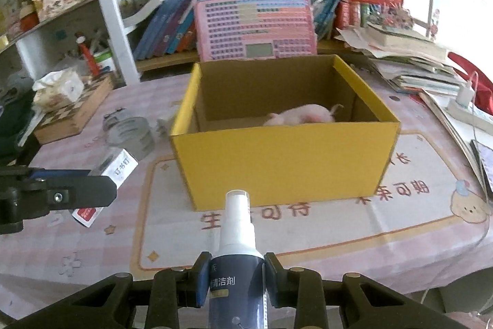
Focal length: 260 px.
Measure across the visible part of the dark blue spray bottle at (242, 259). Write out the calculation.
True span: about 2.6 cm
Endpoints: (211, 259), (263, 259)
Apparent span = 263 - 211 = 52 px
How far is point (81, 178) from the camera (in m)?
0.121
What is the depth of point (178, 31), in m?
0.635
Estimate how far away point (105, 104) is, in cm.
60.4
